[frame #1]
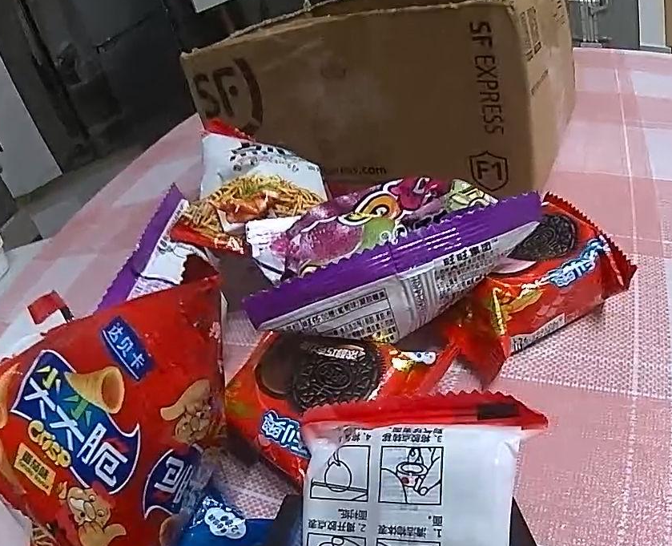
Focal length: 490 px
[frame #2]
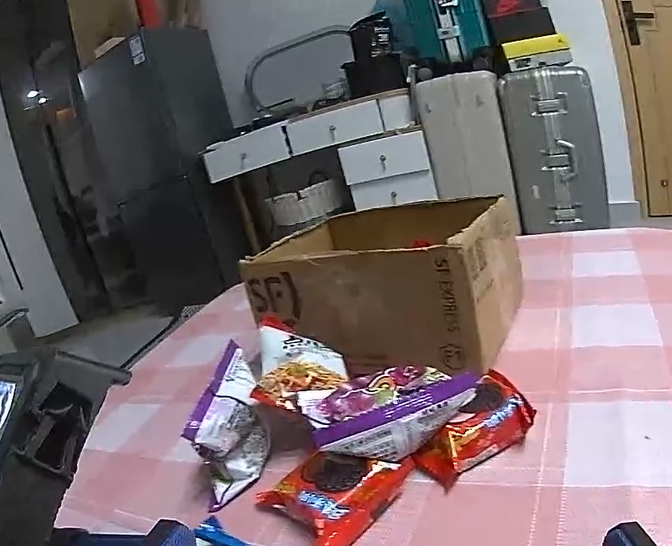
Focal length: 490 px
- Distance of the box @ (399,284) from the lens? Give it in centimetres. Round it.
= 33
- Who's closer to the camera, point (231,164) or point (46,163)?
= point (231,164)
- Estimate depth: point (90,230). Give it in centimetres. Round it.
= 265
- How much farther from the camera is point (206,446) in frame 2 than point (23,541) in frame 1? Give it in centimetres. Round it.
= 11
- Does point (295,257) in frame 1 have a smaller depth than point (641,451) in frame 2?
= yes
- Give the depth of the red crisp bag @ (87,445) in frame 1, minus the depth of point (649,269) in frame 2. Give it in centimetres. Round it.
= -34
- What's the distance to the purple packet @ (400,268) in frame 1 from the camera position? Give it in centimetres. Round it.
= 14
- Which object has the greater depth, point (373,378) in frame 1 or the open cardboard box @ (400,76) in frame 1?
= open cardboard box @ (400,76) in frame 1
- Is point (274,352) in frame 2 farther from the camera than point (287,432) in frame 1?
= yes
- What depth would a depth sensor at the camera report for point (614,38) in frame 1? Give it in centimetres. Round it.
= 136
